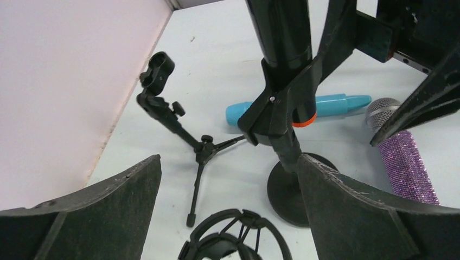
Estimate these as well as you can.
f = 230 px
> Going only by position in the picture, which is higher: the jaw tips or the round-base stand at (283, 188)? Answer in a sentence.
In the picture, the jaw tips appear higher than the round-base stand at (283, 188).
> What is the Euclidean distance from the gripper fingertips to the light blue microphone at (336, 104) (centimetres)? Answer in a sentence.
From the end effector fingertips to the light blue microphone at (336, 104) it is 28.2 centimetres.
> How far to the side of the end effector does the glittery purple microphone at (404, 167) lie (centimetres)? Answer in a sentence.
To line the gripper up with the glittery purple microphone at (404, 167), it needs to move 21.5 centimetres to the right.
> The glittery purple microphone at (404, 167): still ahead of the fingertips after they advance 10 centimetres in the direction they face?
no
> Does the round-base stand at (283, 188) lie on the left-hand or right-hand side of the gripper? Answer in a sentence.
The round-base stand at (283, 188) is positioned to the gripper's right.
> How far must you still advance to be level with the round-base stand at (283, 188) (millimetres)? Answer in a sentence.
Looking down the gripper's axis, the fingertips are behind the round-base stand at (283, 188) by 77 millimetres.
